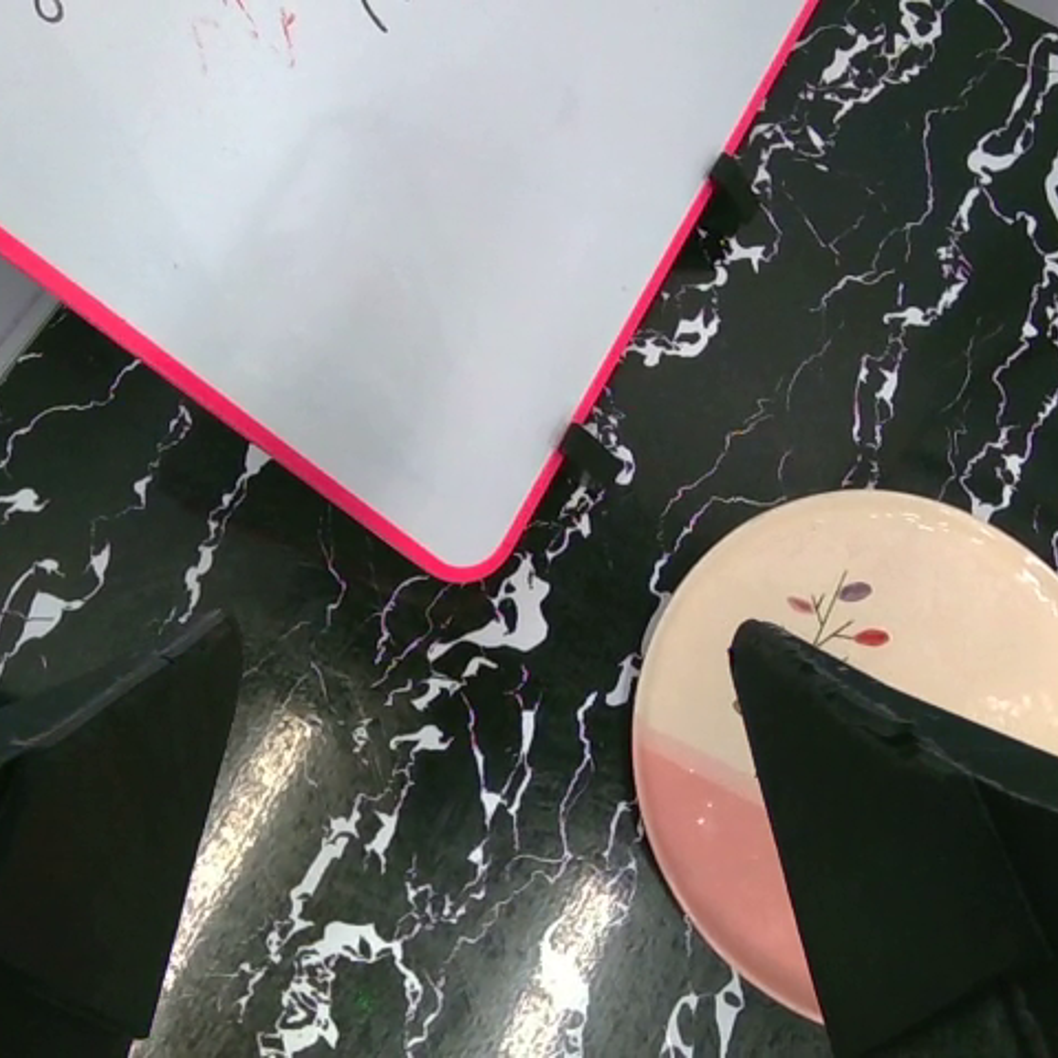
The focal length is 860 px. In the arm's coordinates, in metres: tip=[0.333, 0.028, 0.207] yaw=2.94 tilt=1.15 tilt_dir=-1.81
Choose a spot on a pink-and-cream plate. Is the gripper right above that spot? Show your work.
Pink-and-cream plate: at (893, 664)
Spot straight below the gripper: (452, 723)
Gap right in the image ~ 0.179 m
Gap up in the image ~ 0.024 m
Image right, in the arm's axes = (cos(yaw), sin(yaw)) = (cos(2.94), sin(2.94)) = (-0.980, 0.200)
Image up, in the arm's axes = (-sin(yaw), cos(yaw)) = (-0.200, -0.980)
Move = gap right * image right + gap up * image up = 0.179 * (-0.980, 0.200) + 0.024 * (-0.200, -0.980) = (-0.180, 0.012) m
Target = tip + move = (0.333, 0.028) + (-0.180, 0.012) = (0.153, 0.040) m
Length of the move = sqrt((-0.180)**2 + 0.012**2) = 0.180 m
Lined up (within 0.02 m)? 0.180 >= 0.02, so no
